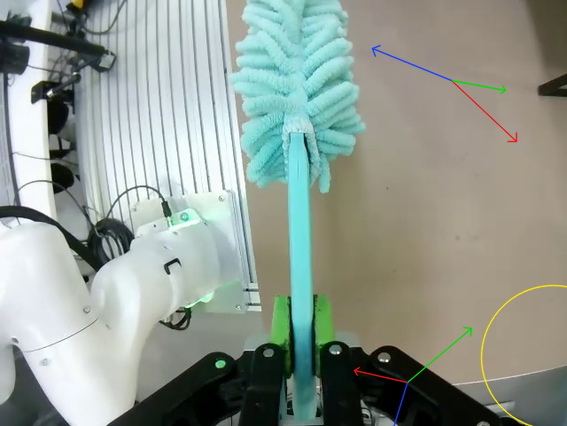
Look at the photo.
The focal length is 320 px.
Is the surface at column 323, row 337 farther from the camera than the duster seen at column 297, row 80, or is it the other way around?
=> The duster seen at column 297, row 80
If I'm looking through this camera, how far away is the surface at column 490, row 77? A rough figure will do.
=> 12 inches
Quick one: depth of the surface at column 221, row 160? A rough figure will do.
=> 22 inches
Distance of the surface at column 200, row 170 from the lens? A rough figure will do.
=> 23 inches
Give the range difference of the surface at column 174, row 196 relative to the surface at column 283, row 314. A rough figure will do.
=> 19 inches
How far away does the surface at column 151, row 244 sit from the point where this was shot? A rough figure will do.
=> 18 inches
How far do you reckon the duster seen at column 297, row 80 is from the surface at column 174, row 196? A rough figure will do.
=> 20 inches
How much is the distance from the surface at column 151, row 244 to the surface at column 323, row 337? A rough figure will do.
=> 16 inches
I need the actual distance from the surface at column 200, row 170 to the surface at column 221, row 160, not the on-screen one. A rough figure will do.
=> 2 inches
